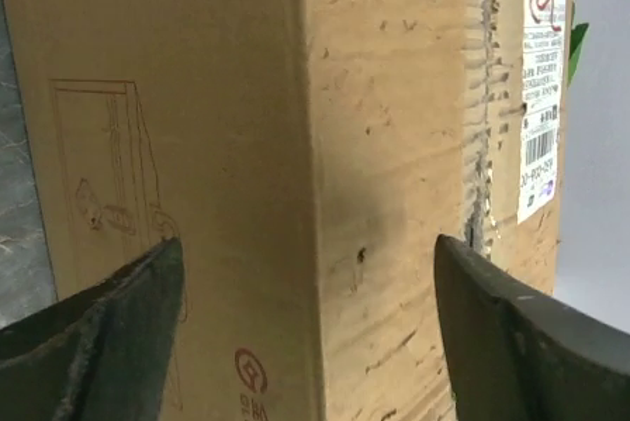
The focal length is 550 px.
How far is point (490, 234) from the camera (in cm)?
21.7
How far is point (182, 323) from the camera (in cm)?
19.3
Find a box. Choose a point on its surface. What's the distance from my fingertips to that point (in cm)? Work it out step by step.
Where the fingertips would meet: pixel (306, 251), depth ≈ 14.9 cm
Box: pixel (267, 30), depth ≈ 13.3 cm
Ahead = object depth - fingertip depth = 13.3 - 14.9 = -1.6 cm
Right of the fingertips ≈ -0.9 cm
Down from the fingertips ≈ -5.5 cm
Total distance = √(ahead² + right² + down²) = √((-1.6)² + (-0.9)² + (-5.5)²) = 5.8 cm
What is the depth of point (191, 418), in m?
0.206
